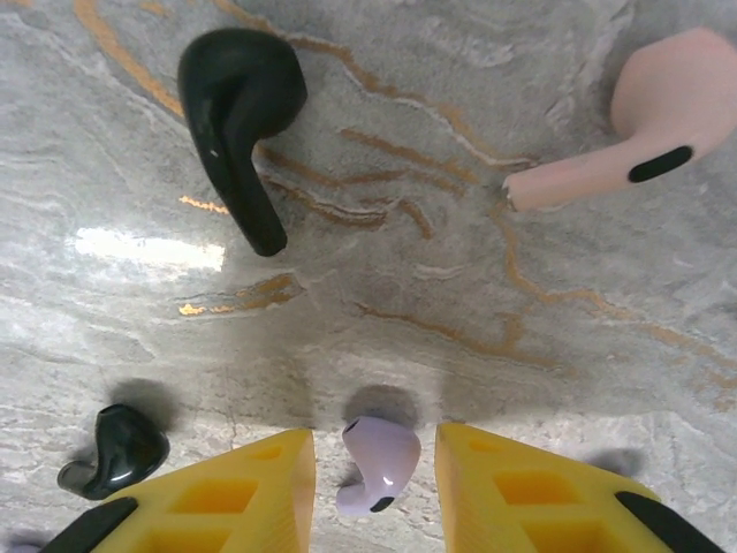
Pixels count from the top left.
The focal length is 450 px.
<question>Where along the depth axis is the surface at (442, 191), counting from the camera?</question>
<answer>7.4cm</answer>
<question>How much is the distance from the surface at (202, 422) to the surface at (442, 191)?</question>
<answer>7.2cm</answer>
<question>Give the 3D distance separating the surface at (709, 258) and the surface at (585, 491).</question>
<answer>4.9cm</answer>
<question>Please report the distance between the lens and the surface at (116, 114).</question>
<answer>6.7cm</answer>
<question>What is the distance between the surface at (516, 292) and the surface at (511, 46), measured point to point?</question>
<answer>4.2cm</answer>
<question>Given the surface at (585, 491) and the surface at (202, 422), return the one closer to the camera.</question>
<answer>The surface at (585, 491)</answer>
